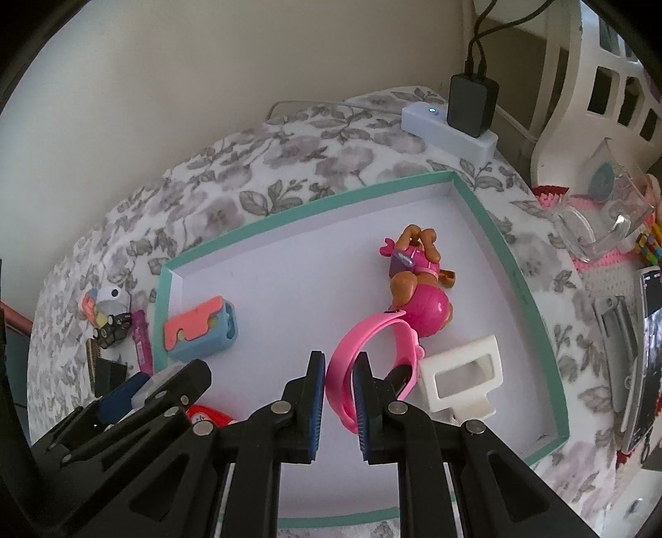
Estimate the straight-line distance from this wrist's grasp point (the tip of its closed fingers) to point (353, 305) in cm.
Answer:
6.5

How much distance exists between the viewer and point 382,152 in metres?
0.251

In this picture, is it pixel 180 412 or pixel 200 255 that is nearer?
pixel 180 412

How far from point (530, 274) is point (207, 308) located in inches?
10.60

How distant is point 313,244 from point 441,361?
5.49 inches

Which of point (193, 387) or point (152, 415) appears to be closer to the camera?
point (152, 415)

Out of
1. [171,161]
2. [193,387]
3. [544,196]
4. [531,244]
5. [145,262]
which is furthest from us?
[171,161]

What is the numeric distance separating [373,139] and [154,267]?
30.9 cm

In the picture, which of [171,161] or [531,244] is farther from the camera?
[171,161]

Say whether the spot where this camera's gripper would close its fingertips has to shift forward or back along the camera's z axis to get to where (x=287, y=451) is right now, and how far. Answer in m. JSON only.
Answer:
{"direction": "back", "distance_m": 0.066}

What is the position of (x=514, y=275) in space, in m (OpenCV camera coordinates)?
(0.127, -0.012, 0.149)

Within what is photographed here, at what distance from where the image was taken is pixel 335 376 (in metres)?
0.110

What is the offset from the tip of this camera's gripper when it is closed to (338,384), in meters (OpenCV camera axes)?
(0.000, 0.004, -0.021)

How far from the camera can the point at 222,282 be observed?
220 millimetres

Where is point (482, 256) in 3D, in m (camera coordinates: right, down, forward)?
(0.119, -0.029, 0.181)

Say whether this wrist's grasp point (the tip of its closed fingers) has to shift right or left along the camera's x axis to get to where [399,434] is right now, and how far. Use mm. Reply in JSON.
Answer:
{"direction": "right", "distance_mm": 19}

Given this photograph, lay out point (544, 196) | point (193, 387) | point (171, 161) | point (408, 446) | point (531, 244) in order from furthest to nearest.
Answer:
1. point (171, 161)
2. point (544, 196)
3. point (531, 244)
4. point (193, 387)
5. point (408, 446)

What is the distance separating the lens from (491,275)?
173 mm

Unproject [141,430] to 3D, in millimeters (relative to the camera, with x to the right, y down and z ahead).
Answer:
(-70, 50, 62)

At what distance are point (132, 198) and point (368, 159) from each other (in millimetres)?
450

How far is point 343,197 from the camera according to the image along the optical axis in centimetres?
19.8

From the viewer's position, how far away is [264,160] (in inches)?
11.21

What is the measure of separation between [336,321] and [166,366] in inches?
6.09

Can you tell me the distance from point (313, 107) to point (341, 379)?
396 millimetres

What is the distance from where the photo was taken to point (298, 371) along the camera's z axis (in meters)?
0.175

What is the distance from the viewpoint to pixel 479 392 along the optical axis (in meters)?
0.124

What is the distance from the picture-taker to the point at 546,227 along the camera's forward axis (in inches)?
7.07
